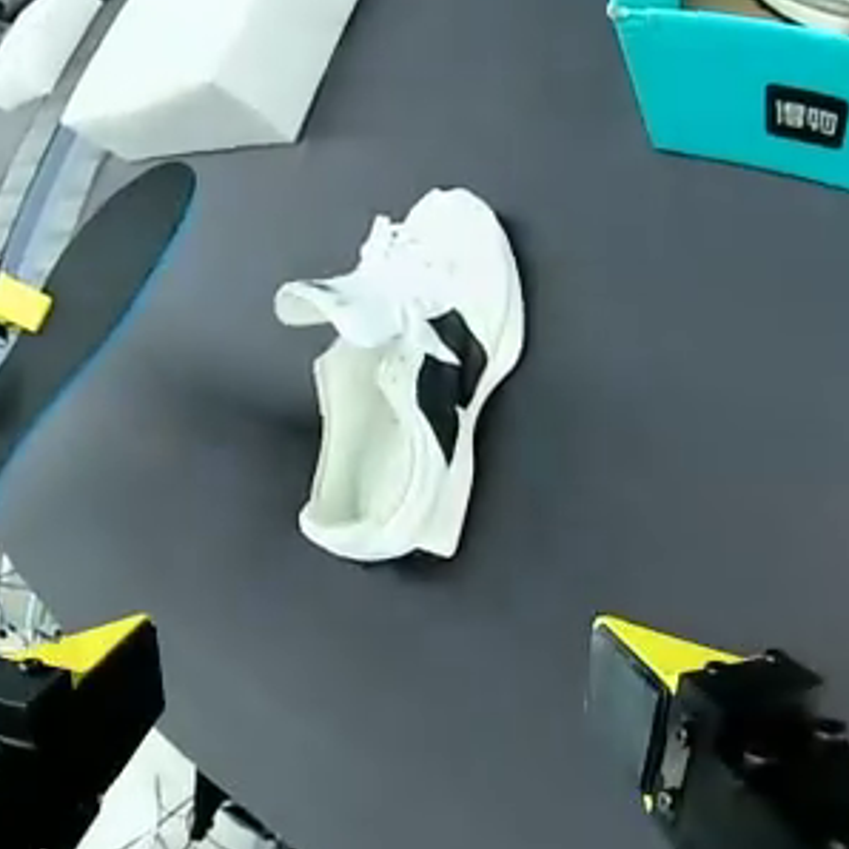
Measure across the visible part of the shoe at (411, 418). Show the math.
Physical size: about 23.7 cm
Edges: (391, 224), (426, 550)
Size in pixels = sqrt((426 - 391)^2 + (550 - 224)^2) = 328 px
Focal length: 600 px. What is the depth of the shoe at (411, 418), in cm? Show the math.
Depth = focal length * physical size / size in pixels = 600 * 23.7 / 328 = 43.4 cm
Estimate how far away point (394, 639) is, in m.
0.451
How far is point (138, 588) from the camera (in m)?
0.628
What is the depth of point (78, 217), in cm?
89.5
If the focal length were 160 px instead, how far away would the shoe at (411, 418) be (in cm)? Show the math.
Depth = focal length * physical size / size in pixels = 160 * 23.7 / 328 = 11.6 cm
